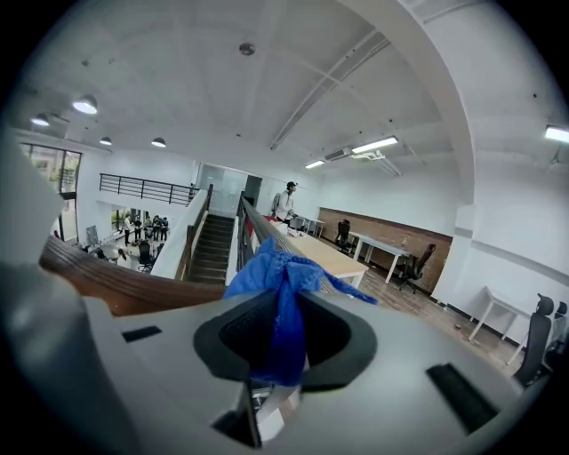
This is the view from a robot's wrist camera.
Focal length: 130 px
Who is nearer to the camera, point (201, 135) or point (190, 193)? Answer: point (201, 135)
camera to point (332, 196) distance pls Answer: 574 centimeters
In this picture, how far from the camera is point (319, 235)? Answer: 625 centimeters
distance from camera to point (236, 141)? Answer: 501 centimeters
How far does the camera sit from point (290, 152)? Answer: 556 centimeters
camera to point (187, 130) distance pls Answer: 412 centimeters
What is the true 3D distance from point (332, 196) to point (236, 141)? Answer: 486 centimeters
